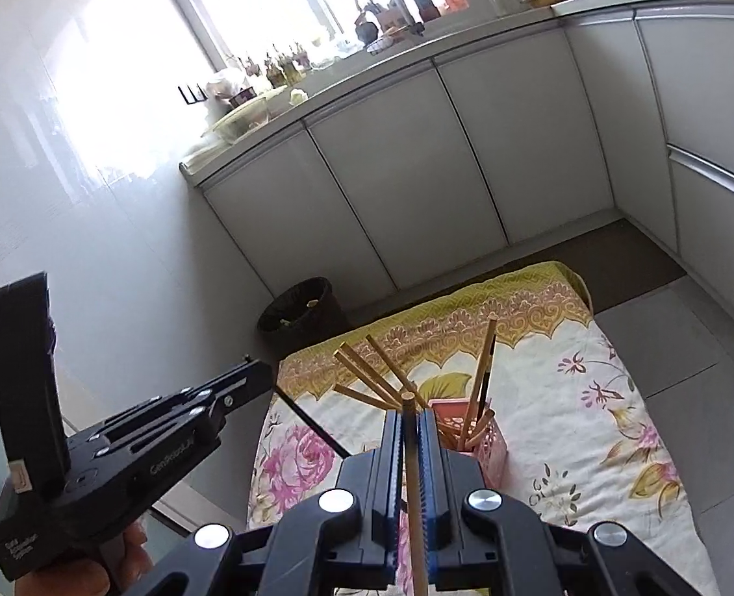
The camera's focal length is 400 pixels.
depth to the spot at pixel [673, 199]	73.8 cm.
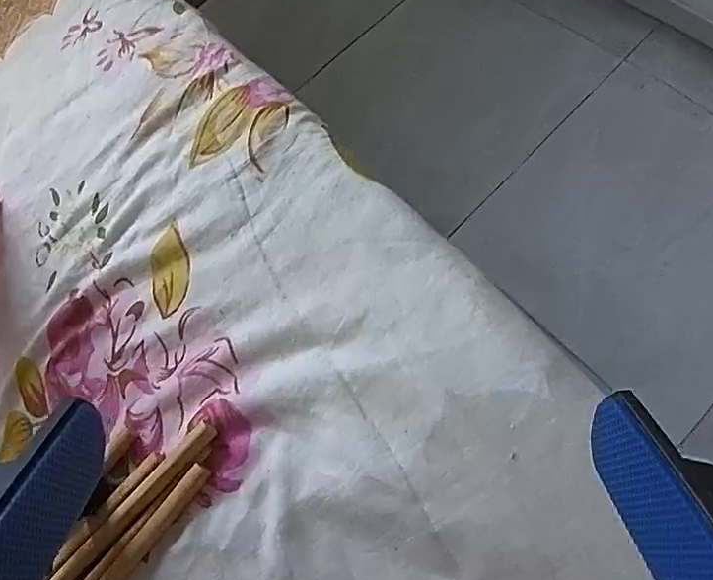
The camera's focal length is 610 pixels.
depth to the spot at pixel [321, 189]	26.9 cm.
